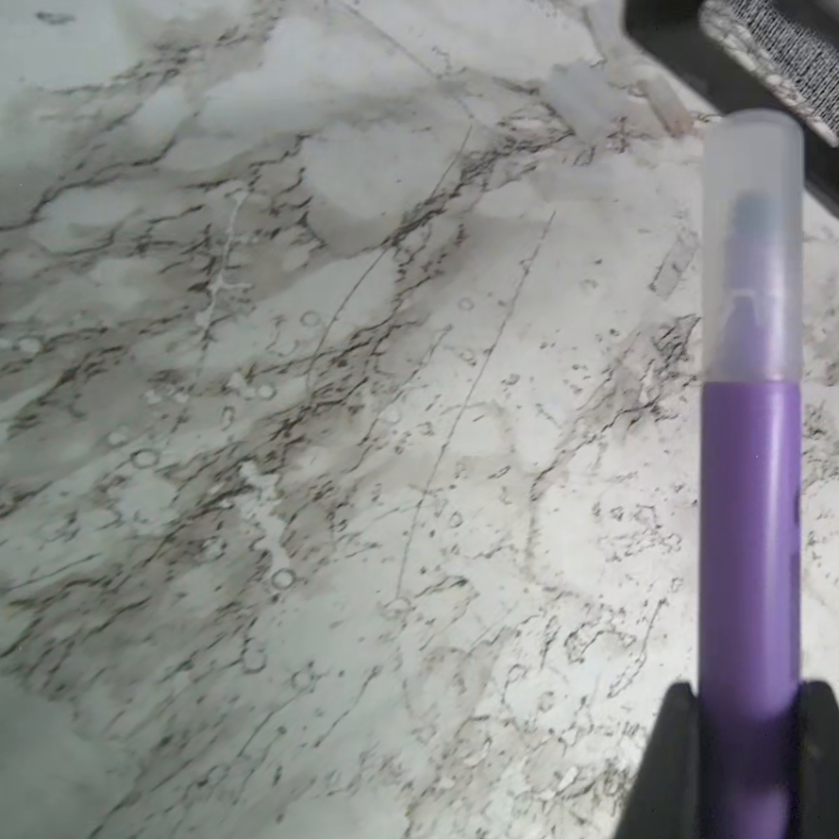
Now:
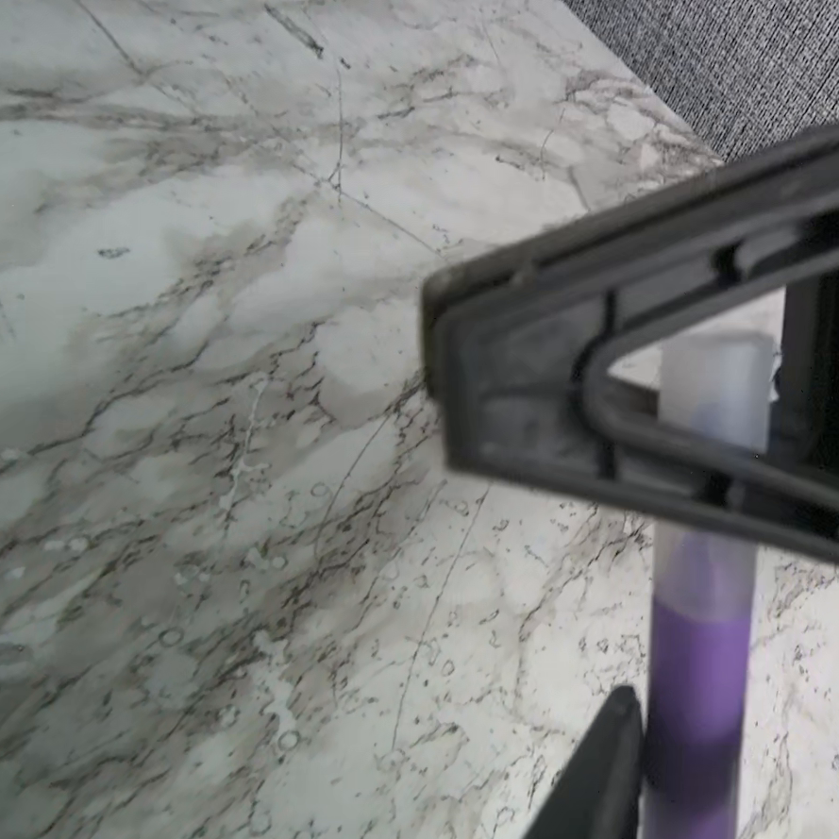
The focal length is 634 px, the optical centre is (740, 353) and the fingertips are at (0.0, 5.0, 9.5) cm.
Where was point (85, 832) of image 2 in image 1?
[54, 656]
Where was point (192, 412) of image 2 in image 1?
[159, 215]
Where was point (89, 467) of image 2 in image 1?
[38, 261]
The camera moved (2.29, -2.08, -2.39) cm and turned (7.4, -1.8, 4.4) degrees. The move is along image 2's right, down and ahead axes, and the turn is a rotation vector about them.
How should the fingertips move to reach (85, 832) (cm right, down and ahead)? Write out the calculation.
Match in image 1: (54, 656)
Lens distortion: small, but non-square pixels can throw off triangulation
Depth: about 16.3 cm
Right of the camera: about -17.0 cm
Down from the camera: about 11.5 cm
Offset = (right, down, depth) - fingertips = (-17.0, 11.5, 16.3) - (0.0, 5.0, 9.5) = (-17.0, 6.5, 6.8) cm
Would the fingertips close on that exact spot? no
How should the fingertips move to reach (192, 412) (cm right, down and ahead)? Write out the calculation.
Match in image 1: (159, 215)
Lens distortion: small, but non-square pixels can throw off triangulation
Depth: about 23.5 cm
Right of the camera: about -20.4 cm
Down from the camera: about 2.0 cm
Offset = (right, down, depth) - fingertips = (-20.4, 2.0, 23.5) - (0.0, 5.0, 9.5) = (-20.4, -3.0, 14.0) cm
Would the fingertips close on that exact spot? no
